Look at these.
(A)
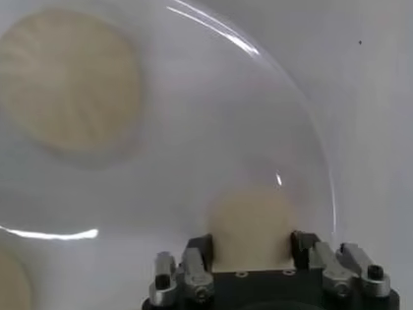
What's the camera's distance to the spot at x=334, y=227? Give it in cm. Somewhere near 26.2 cm.
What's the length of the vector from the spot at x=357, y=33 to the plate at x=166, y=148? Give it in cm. They're about 19.8 cm apart.
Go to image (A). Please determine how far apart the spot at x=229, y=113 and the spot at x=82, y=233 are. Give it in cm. ~13.1 cm
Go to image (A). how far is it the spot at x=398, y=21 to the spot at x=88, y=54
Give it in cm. ~27.0 cm
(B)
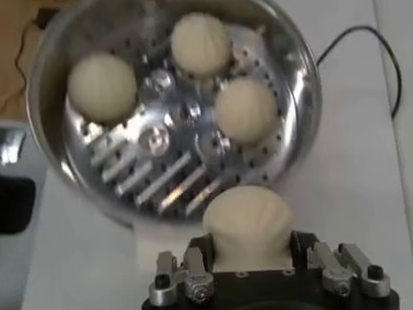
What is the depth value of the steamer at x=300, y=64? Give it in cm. It's 35.9 cm away.
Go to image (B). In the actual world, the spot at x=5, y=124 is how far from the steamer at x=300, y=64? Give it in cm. Just about 107.9 cm.
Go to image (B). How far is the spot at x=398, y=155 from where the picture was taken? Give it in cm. Depth: 56.0 cm.
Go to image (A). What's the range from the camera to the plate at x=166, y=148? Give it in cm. It's roughly 23.3 cm from the lens.
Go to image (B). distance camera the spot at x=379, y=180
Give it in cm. It's about 54.7 cm away.
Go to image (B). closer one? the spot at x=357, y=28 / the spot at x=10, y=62 The spot at x=357, y=28 is in front.
